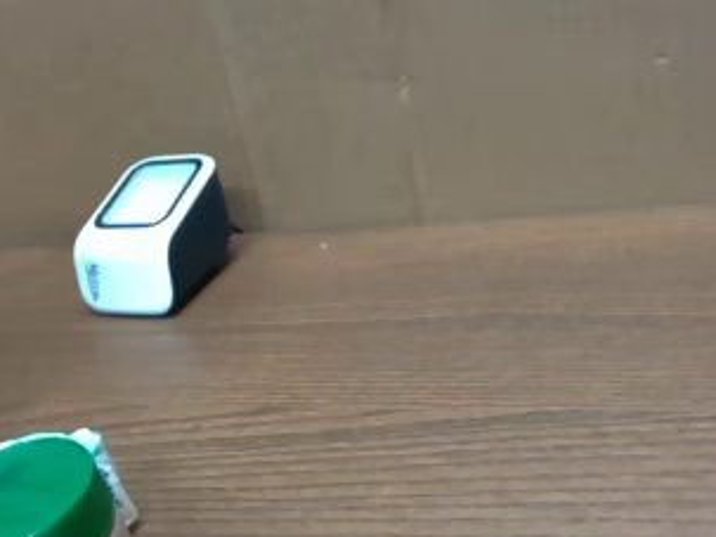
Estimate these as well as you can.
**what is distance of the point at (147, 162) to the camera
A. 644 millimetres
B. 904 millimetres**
A

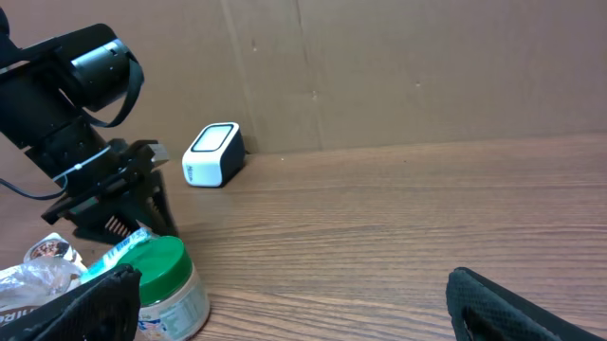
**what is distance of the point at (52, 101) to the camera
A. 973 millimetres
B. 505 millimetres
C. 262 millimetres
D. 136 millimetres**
C

